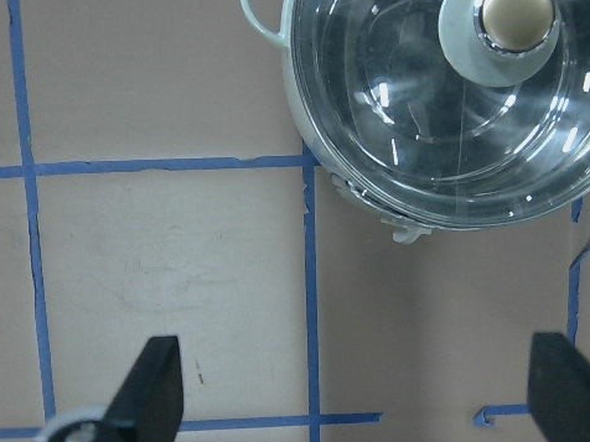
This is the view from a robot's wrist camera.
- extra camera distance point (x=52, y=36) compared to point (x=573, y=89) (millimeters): 110
